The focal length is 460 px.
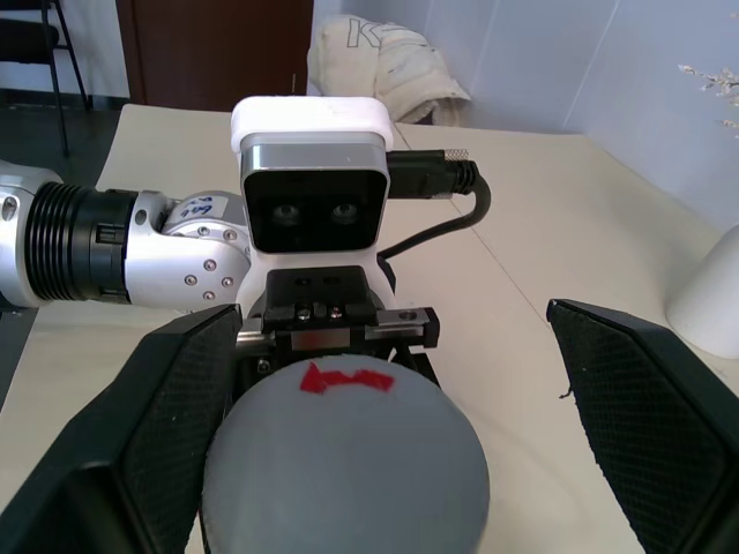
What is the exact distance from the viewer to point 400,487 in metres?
0.073

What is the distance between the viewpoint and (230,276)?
0.660 feet

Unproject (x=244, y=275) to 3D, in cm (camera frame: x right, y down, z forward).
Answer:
(-5.4, 0.1, 20.3)

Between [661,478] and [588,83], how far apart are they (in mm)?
905

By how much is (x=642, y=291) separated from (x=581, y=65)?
21.14 inches

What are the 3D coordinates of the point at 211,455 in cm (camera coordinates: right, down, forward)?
(-2.6, 3.1, 7.7)

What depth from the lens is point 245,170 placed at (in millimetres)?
119

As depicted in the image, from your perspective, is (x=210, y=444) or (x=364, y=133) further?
(x=364, y=133)

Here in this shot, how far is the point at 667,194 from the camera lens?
0.685m

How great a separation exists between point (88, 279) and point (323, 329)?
12.3 cm

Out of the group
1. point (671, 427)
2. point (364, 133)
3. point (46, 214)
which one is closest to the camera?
point (671, 427)

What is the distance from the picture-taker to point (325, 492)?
7.0 cm

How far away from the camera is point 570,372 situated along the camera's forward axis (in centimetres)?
9.5

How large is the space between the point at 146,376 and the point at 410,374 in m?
0.049

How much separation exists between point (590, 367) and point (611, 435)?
0.013 m

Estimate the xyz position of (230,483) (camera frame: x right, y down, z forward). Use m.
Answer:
(-0.022, 0.034, 0.073)

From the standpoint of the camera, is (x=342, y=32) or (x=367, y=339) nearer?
(x=367, y=339)

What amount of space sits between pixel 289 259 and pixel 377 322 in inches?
1.50

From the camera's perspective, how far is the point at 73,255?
0.626ft

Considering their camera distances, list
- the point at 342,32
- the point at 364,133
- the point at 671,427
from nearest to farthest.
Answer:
1. the point at 671,427
2. the point at 364,133
3. the point at 342,32

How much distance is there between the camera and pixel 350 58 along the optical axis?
1.214 metres

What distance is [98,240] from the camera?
0.191 meters

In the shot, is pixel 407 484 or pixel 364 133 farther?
pixel 364 133
